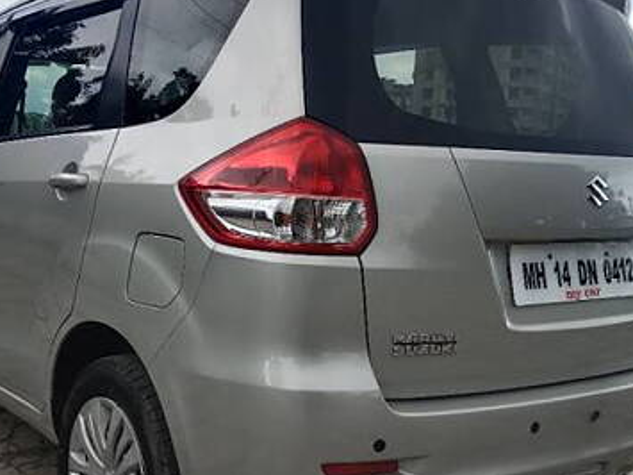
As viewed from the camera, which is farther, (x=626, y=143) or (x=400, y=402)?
(x=626, y=143)

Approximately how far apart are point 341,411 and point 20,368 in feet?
4.29

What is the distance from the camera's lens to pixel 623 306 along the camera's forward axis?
2.41 metres

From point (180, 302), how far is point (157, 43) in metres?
0.77

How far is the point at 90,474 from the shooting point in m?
2.42

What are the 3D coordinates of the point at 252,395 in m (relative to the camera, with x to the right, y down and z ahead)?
(-0.13, 0.33, 1.93)

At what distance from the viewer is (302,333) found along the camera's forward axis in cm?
192

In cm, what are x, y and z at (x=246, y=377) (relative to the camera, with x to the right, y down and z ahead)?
(-14, 29, 194)

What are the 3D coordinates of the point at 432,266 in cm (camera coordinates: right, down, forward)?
(25, 6, 204)

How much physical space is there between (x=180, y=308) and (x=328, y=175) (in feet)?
1.44

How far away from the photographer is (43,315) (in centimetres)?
262

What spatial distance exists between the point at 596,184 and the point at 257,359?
3.20 feet

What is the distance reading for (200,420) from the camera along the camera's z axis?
79.2 inches

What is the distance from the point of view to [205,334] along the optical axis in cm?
200

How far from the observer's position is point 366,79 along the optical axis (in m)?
2.08

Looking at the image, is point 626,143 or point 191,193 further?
point 626,143

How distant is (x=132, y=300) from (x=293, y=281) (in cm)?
48

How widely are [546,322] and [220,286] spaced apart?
2.56 feet

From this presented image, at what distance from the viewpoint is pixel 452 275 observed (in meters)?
2.07

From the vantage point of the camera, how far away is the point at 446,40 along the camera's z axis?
2.24 meters

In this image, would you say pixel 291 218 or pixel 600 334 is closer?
pixel 291 218
